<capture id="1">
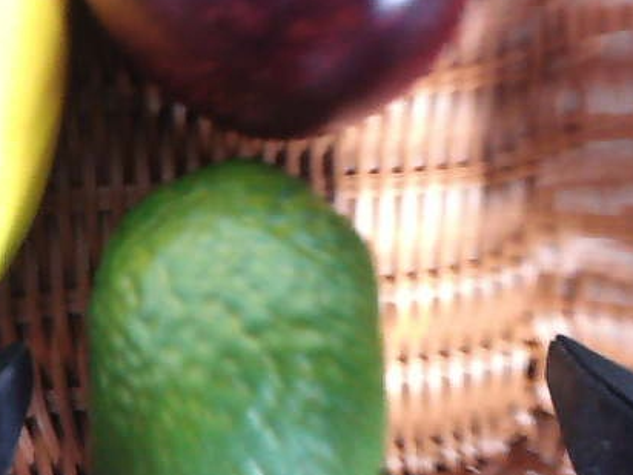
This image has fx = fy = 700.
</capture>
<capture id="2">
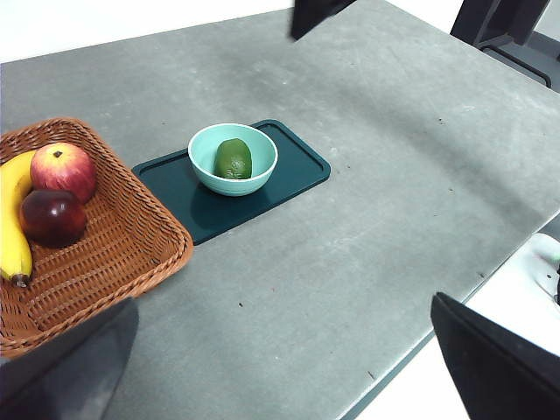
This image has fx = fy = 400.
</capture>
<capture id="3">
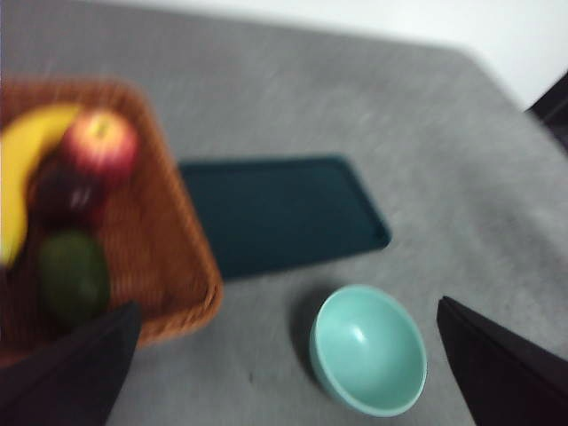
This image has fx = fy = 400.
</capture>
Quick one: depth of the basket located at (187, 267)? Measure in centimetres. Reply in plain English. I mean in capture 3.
From the lens, the basket located at (187, 267) is about 36.7 centimeters away.
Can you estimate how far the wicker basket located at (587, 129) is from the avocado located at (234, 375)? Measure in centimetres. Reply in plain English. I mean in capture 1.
The segment joining the avocado located at (234, 375) and the wicker basket located at (587, 129) has a length of 9.5 centimeters.
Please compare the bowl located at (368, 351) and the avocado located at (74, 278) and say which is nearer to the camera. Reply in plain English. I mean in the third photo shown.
The bowl located at (368, 351) and the avocado located at (74, 278) differ in depth, and the closer of them is the avocado.
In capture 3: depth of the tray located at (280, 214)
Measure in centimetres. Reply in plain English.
The depth at the tray located at (280, 214) is 49.7 centimeters.
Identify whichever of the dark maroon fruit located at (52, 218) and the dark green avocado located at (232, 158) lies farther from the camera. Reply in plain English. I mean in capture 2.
In terms of distance to the camera, between the dark maroon fruit located at (52, 218) and the dark green avocado located at (232, 158) the larger belongs to the dark green avocado.
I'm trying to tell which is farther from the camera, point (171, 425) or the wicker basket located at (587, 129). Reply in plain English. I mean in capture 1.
In terms of distance to the camera, between point (171, 425) and the wicker basket located at (587, 129) the larger belongs to the wicker basket located at (587, 129).
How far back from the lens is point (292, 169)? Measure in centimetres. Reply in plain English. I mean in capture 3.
Relative to the camera, point (292, 169) sits at a depth of 55.0 centimeters.
